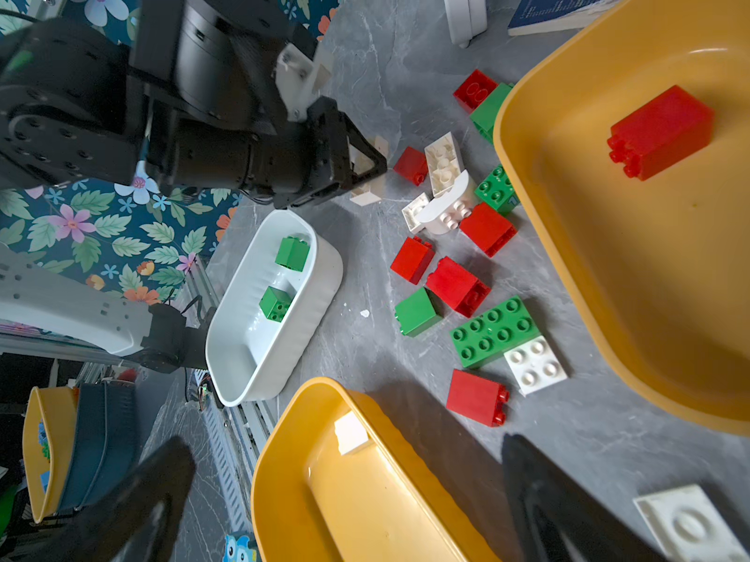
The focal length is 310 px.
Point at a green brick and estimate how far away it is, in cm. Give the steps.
Location: (498, 330)
Edges: (458, 353), (528, 314)
Span in the image = sqrt((528 - 458)**2 + (353 - 314)**2) = 80 px
True span ~ 6.0 cm
Distance = focal length * true span / span in the image = 310 * 6.0 / 80 = 23.2 cm
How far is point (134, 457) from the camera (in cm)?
69.5
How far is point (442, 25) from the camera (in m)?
0.432
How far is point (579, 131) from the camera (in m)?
0.268
